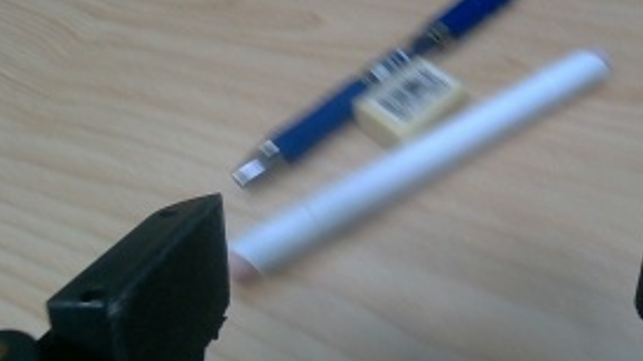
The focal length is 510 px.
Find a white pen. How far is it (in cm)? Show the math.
Position in the image: (390, 176)
Edges: (406, 146), (426, 180)
Size in pixels = √((426 - 406)² + (180 - 146)²) = 39 px
True size ≈ 1.2 cm
Depth = focal length · true size / size in pixels = 510 · 1.2 / 39 = 15.7 cm
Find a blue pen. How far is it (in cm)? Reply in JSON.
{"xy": [301, 134], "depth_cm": 16.6}
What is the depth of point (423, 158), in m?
0.16
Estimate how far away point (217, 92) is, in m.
0.19
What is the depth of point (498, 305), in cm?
13.8
